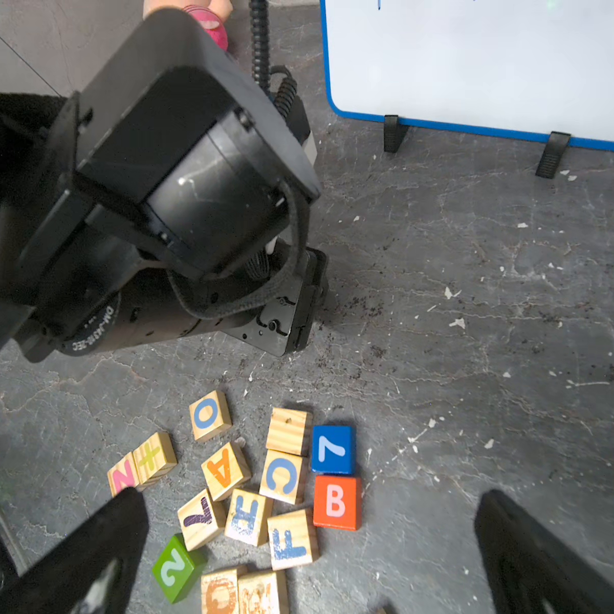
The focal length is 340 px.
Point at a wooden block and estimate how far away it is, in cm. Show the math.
Location: (202, 519)
Edge pixels: (186, 503), (212, 538)
Size in pixels = sqrt((212 - 186)^2 + (538 - 503)^2) = 44 px
Real size: about 3.2 cm
Depth = focal length * real size / size in pixels = 340 * 3.2 / 44 = 24.7 cm
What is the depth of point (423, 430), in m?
0.242
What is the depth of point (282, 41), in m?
0.493
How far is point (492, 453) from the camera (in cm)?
22.3
